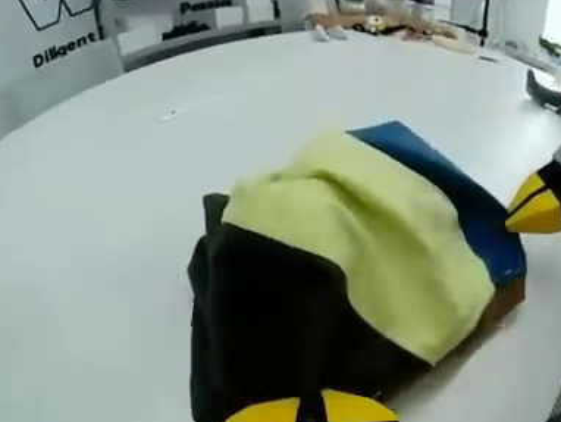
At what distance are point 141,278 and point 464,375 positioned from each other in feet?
0.785

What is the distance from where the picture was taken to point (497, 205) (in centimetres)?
19.6

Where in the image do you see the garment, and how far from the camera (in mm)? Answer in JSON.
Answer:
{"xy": [331, 290], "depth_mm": 116}

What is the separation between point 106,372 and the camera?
16.2 cm

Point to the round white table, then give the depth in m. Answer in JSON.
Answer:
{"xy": [59, 241], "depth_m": 0.265}

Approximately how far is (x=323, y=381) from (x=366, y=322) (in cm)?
3.0

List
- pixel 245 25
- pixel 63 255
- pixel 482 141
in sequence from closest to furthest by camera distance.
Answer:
pixel 63 255 < pixel 482 141 < pixel 245 25

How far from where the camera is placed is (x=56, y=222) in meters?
0.291

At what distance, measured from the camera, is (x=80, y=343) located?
0.178 metres

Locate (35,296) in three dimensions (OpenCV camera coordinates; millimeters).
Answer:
(-227, 67, 212)

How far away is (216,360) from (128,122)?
0.491 metres

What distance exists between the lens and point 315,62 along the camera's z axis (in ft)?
2.295

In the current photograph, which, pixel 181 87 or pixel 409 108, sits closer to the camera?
pixel 409 108

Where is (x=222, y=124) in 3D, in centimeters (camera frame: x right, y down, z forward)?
(-8.2, -12.3, 42.3)

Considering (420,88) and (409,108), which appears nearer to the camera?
(409,108)

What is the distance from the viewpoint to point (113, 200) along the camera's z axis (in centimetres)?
30.6

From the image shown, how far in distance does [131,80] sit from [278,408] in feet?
3.058

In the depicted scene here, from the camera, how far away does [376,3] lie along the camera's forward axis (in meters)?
1.349

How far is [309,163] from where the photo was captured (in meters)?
0.168
